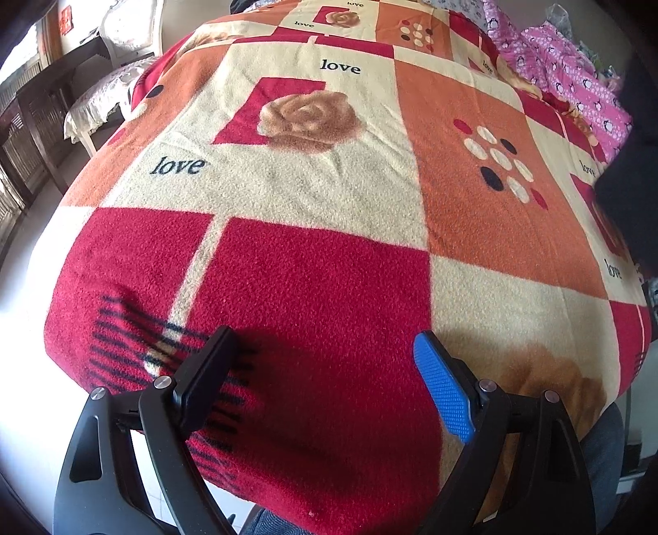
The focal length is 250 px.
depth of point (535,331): 126 mm
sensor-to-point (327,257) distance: 142 mm
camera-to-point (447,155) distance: 211 mm
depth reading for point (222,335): 100 mm
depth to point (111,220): 144 mm
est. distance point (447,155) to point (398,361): 201 mm
